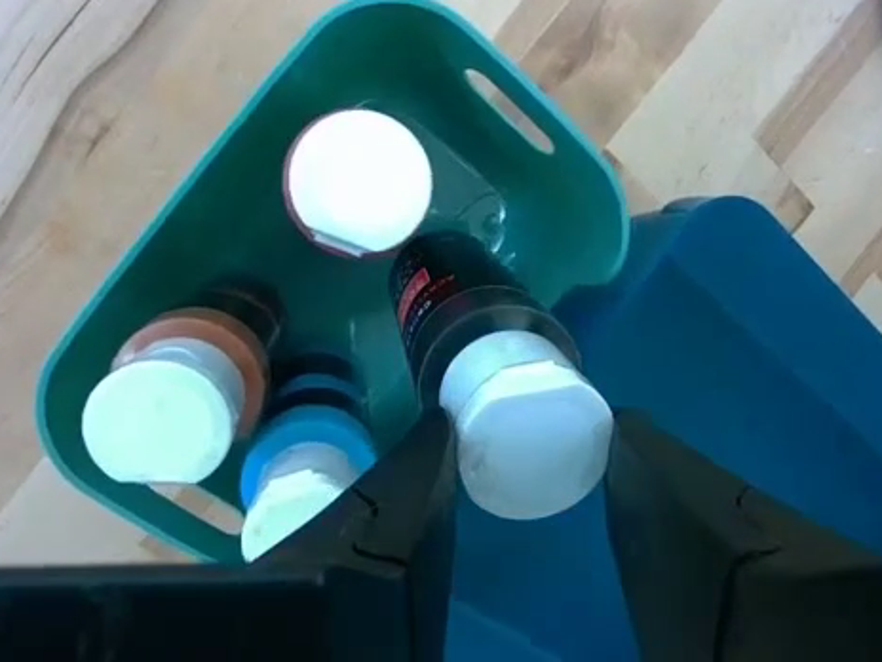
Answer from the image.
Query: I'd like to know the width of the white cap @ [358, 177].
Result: ~2.7cm
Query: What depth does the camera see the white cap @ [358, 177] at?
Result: ~11.5cm
